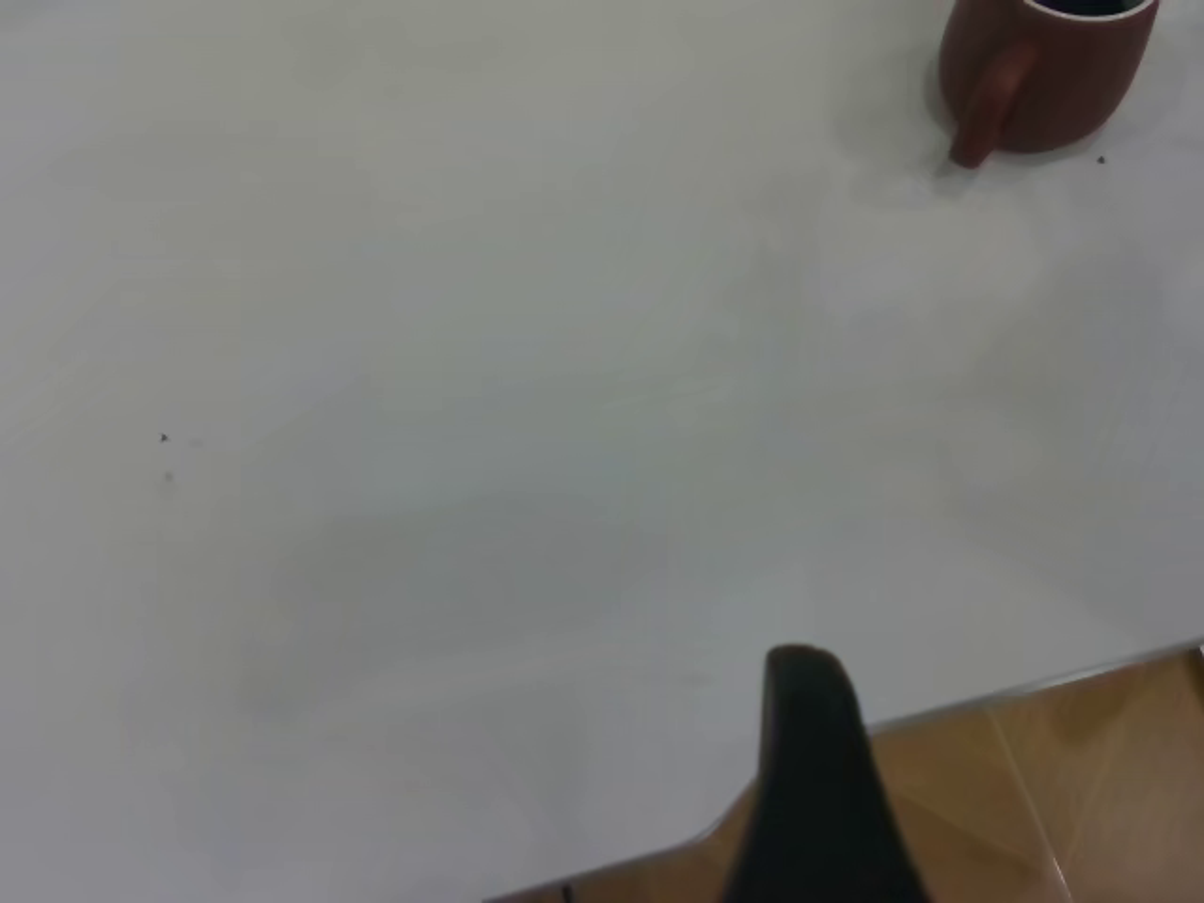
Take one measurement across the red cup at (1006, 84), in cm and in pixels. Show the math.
Real size ≈ 9.1 cm
Endpoints: (939, 84), (1131, 84)
Apparent size = 1131 - 939 = 192 px
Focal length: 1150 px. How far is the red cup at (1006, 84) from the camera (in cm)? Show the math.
Depth = focal length · real size / apparent size = 1150 · 9.1 / 192 = 54.5 cm
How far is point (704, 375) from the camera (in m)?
0.548
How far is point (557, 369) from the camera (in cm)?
55.1
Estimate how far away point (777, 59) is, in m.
0.633
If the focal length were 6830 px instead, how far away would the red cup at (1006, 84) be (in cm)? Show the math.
Depth = focal length · real size / apparent size = 6830 · 9.1 / 192 = 323.7 cm
